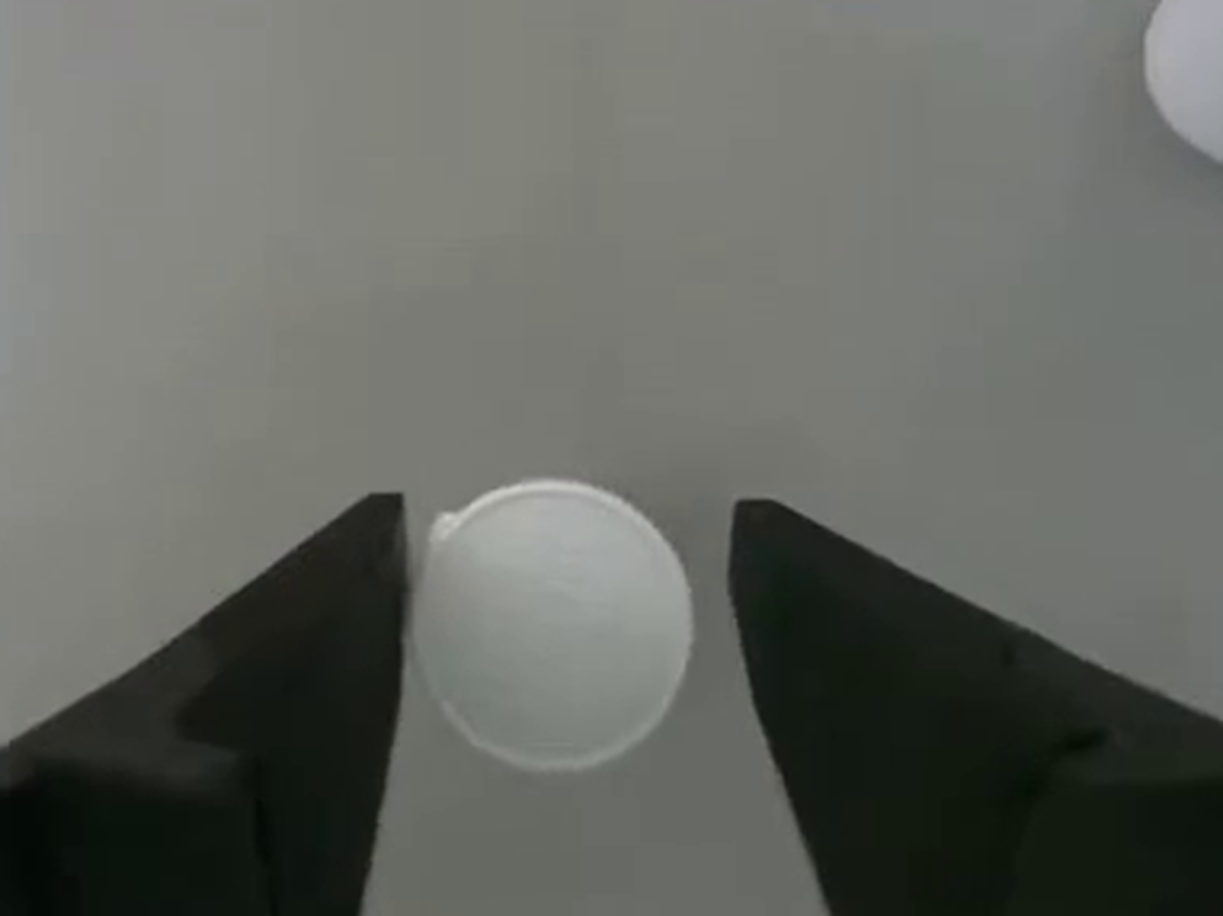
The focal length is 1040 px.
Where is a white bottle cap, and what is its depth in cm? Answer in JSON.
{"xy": [549, 622], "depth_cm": 10.7}
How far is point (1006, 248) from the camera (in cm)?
14.7
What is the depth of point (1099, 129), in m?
0.146
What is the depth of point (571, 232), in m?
0.156
